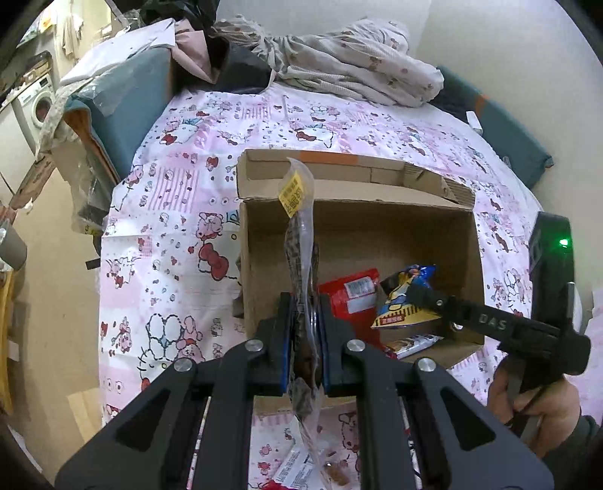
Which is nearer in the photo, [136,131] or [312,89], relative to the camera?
[136,131]

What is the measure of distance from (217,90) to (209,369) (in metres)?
0.827

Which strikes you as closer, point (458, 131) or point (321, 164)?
point (321, 164)

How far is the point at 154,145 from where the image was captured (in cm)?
41.5

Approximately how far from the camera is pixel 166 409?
0.045 m

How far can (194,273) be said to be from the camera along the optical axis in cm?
30.1

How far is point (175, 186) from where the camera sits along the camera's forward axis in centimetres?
37.6

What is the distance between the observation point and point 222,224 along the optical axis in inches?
13.98

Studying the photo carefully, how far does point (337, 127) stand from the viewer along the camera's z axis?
570 millimetres

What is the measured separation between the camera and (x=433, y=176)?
32.4 centimetres

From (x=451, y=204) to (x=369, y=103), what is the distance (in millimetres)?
694

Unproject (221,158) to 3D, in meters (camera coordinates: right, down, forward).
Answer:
(-0.162, -0.164, 0.421)

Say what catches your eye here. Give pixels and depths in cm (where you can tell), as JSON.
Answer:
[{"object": "pink cartoon-print sheet", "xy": [181, 211], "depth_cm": 35.1}, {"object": "plain pale wall", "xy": [490, 45]}, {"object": "teal cushion", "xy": [128, 113], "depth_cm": 31.9}, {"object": "washing machine", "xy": [40, 104]}]

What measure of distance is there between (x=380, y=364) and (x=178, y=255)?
0.322 m

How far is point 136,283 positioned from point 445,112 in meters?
1.393

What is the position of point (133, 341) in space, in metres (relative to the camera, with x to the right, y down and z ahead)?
(-0.231, 0.136, 0.232)

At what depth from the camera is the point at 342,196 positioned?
0.210 m

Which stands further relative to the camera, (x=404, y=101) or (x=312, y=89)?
(x=404, y=101)
